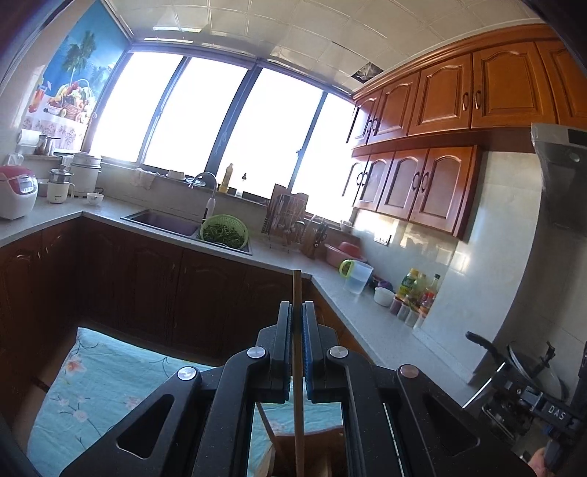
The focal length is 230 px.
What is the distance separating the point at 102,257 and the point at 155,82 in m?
1.45

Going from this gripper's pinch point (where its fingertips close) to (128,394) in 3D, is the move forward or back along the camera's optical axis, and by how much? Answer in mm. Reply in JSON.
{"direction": "forward", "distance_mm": 87}

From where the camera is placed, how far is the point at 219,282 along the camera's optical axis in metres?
1.02

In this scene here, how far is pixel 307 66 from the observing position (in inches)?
57.65

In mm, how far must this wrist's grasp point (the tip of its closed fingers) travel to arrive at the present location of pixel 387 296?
1151

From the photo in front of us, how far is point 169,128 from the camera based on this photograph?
4.533ft

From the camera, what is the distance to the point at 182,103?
134.8 centimetres

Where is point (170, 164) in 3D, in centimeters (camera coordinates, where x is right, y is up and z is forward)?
(-93.8, 63.8, 145.3)

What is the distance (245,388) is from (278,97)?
189.5 cm

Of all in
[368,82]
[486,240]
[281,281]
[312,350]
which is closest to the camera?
[312,350]

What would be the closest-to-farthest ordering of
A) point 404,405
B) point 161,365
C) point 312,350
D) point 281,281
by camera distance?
point 404,405 < point 312,350 < point 161,365 < point 281,281

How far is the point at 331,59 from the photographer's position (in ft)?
4.37

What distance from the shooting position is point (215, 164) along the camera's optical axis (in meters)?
1.52

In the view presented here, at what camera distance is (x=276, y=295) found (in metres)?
1.08

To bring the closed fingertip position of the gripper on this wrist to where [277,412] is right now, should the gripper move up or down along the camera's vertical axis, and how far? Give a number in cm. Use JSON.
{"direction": "down", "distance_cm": 27.7}

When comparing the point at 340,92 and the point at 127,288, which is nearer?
the point at 127,288

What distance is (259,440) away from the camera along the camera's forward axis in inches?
11.44

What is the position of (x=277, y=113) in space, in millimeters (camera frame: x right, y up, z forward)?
(-147, 1036, 1538)

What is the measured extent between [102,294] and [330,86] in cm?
227.2

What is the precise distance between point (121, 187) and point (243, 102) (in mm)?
1099

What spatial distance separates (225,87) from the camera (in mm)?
1382

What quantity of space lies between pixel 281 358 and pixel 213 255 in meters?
0.98

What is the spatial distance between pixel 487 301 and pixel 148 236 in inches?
56.85

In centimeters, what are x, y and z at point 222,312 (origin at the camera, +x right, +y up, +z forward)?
(-35.8, -30.1, 105.9)

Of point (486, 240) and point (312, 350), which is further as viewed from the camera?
point (486, 240)

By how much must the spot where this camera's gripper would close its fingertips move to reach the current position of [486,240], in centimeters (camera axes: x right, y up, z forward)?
(76.6, 7.3, 57.0)
